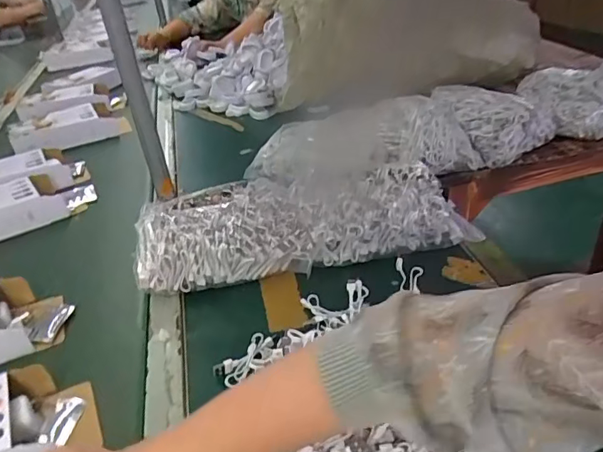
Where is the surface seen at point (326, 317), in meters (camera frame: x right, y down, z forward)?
(0.029, 0.108, 0.574)

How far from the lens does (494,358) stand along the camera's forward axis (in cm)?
27.1

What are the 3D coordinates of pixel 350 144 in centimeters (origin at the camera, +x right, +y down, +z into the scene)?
(8.5, -14.2, 85.5)

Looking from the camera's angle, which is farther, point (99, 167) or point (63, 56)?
point (63, 56)

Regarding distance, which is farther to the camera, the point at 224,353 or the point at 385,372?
the point at 224,353

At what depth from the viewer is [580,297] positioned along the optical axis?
0.245 m

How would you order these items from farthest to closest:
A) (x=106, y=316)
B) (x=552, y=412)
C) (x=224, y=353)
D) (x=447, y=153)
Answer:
(x=106, y=316) > (x=447, y=153) > (x=224, y=353) > (x=552, y=412)

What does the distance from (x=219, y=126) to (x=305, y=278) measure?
0.617 m

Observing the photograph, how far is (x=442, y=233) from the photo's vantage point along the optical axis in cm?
68.0

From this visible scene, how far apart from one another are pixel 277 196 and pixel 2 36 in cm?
212.4

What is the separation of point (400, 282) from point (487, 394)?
36.3 cm

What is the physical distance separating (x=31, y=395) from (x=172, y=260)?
0.208 meters

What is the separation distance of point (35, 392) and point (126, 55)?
484 mm

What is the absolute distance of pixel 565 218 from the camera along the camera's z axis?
1.798 metres

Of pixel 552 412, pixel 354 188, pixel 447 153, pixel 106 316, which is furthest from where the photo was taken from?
pixel 106 316

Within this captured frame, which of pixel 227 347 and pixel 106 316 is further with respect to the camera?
pixel 106 316

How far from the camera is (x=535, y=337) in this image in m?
0.253

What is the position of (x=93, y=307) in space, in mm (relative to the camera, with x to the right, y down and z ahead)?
(-411, 160, 965)

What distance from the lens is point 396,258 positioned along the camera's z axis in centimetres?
66.7

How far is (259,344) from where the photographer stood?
1.833 ft

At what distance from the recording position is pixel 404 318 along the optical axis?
32.6 centimetres

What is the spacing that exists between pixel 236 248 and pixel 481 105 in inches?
22.70

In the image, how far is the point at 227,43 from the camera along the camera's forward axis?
1.533 meters
